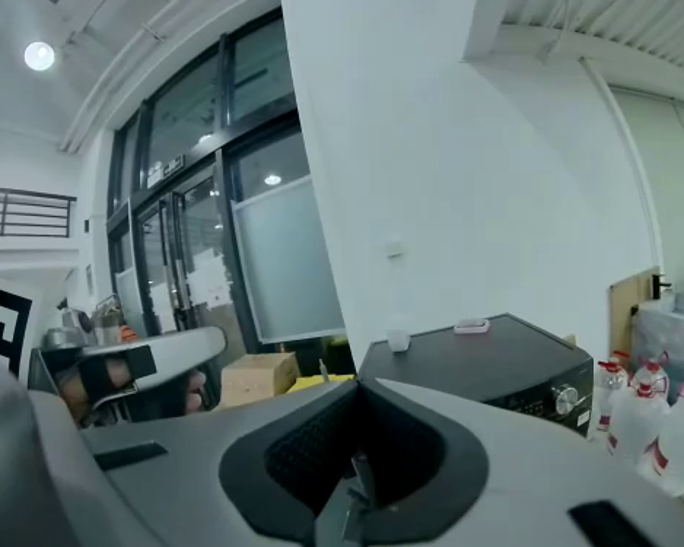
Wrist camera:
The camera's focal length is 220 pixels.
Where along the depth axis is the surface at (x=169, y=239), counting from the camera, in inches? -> 76.1 inches
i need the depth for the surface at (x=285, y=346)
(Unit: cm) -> 172.1 centimetres
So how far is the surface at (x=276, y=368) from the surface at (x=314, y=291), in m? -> 0.592 metres
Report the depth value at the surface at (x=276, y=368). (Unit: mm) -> 1290 millimetres
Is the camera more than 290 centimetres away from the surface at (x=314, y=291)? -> No
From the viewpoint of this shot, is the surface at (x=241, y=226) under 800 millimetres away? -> No
